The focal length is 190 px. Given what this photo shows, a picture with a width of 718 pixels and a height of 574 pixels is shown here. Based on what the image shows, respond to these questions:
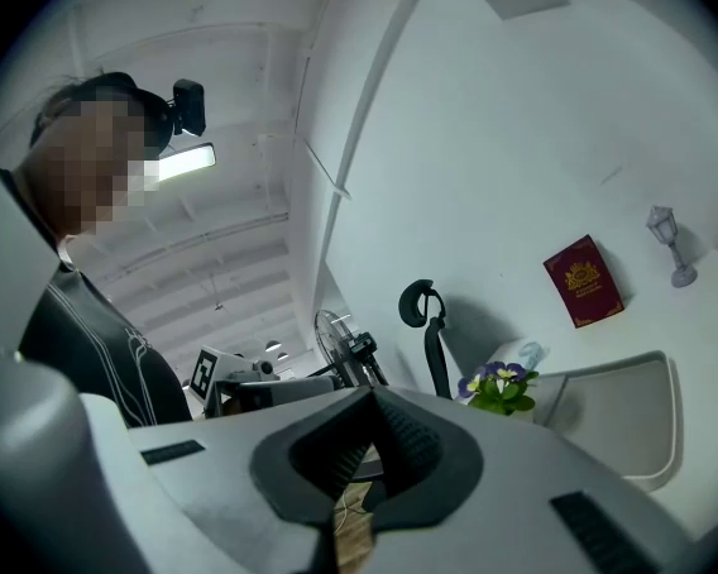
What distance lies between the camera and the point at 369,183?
41.54 inches

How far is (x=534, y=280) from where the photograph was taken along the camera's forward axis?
0.470m

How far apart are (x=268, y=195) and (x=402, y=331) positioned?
2249mm

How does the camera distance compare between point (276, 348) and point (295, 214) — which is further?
point (276, 348)

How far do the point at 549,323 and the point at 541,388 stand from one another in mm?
335

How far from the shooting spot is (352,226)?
4.625 ft

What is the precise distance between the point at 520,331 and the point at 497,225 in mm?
398

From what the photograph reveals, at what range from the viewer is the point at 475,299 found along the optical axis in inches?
27.45

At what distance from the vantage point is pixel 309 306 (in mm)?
3743

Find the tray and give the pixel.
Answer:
(630, 403)

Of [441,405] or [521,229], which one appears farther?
[521,229]

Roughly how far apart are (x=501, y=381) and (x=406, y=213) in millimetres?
840

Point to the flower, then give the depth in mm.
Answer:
(503, 383), 207 mm

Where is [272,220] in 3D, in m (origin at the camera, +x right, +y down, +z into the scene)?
(-1.335, -1.008, 2.741)

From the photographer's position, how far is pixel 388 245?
1.102 metres

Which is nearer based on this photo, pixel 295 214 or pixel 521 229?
pixel 521 229

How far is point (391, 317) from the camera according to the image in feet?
4.429

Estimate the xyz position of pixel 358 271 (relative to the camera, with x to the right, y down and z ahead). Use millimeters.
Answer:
(-6, -130, 1567)

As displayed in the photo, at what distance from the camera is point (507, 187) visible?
1.494 feet
